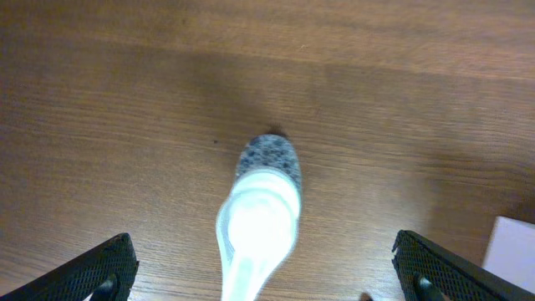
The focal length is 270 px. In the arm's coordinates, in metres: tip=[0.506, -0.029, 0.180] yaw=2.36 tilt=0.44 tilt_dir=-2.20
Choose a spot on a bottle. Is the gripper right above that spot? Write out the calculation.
Bottle: pixel (257, 225)
Going straight down, the gripper lands at: (270, 228)
Offset right in the picture ≈ -0.006 m
Offset up in the picture ≈ 0.001 m
Picture right, in the arm's axes = (cos(yaw), sin(yaw)) = (cos(2.36), sin(2.36)) = (-0.710, 0.704)
Picture up, in the arm's axes = (-sin(yaw), cos(yaw)) = (-0.704, -0.710)
Move = offset right · picture right + offset up · picture up = -0.006 · (-0.710, 0.704) + 0.001 · (-0.704, -0.710) = (0.004, -0.005) m
Goal = tip + move = (0.506, -0.029) + (0.004, -0.005) = (0.510, -0.034) m
Length of the move = √(0.004² + (-0.005)²) = 0.006 m
Lined up (within 0.02 m)? 0.006 < 0.02, so yes
